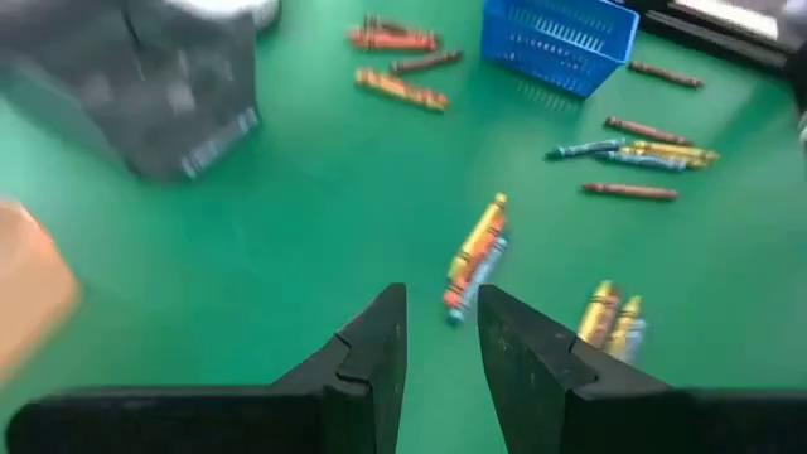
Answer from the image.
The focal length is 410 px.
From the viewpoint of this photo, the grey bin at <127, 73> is thirty-six centimetres away.
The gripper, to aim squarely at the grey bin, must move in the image up.
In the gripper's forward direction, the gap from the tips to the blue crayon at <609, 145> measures thirty centimetres.
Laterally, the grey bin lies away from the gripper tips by twenty-six centimetres left.
